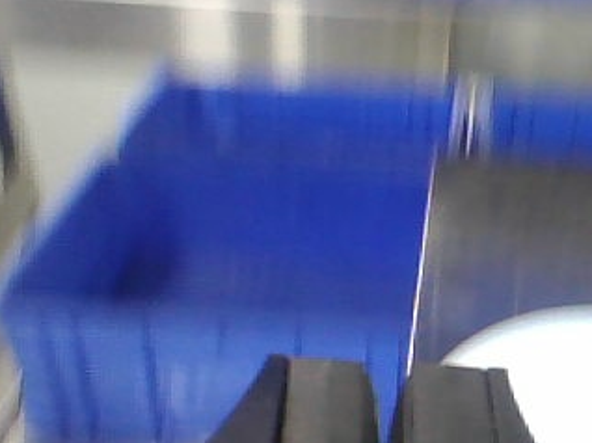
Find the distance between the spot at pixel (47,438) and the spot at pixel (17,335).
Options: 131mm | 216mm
131mm
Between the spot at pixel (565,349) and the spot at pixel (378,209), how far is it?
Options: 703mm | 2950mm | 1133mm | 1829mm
703mm
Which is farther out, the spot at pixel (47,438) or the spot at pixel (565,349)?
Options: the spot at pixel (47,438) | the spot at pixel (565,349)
the spot at pixel (47,438)
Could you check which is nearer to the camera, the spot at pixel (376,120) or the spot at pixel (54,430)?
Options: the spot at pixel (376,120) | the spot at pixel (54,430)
the spot at pixel (54,430)
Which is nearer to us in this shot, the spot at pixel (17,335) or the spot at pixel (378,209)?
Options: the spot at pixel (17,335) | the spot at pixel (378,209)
the spot at pixel (17,335)
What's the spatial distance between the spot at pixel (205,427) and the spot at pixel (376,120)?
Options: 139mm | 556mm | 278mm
556mm
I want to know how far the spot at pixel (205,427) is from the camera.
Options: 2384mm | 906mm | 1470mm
906mm
